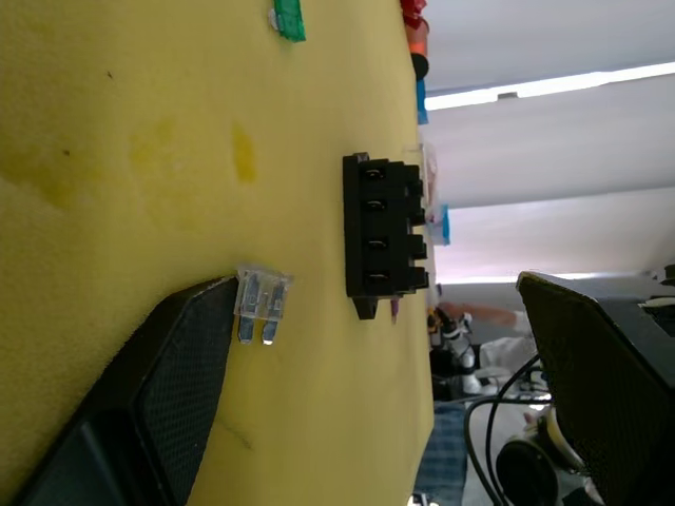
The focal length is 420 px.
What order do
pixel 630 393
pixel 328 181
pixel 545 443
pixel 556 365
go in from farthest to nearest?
pixel 545 443, pixel 328 181, pixel 556 365, pixel 630 393

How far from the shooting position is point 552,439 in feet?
1.255

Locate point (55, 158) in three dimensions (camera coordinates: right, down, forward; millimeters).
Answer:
(-44, -15, 64)

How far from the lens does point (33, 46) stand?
0.061 metres

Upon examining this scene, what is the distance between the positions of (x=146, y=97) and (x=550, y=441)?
43.5cm

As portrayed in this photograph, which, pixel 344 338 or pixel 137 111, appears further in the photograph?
pixel 344 338

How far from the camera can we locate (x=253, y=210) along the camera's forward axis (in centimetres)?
11.6

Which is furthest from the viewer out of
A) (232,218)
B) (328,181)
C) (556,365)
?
(328,181)

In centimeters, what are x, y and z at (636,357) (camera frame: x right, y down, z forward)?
(4.5, 1.6, 6.2)

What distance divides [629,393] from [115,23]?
0.351ft

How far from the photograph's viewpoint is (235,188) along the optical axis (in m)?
0.109

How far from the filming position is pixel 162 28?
0.087 metres

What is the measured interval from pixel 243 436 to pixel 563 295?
0.258 ft

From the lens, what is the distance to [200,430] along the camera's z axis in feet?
0.240

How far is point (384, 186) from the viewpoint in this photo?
0.201 m

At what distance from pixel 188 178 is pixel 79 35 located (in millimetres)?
32

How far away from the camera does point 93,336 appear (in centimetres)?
6.7

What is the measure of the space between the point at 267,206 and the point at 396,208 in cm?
8.9

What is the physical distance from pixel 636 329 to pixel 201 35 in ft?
0.355

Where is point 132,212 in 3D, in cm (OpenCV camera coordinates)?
(-3.8, -0.8, 7.6)

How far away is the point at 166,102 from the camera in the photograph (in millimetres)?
86

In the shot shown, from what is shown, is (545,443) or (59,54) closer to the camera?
(59,54)

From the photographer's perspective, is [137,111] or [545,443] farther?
[545,443]
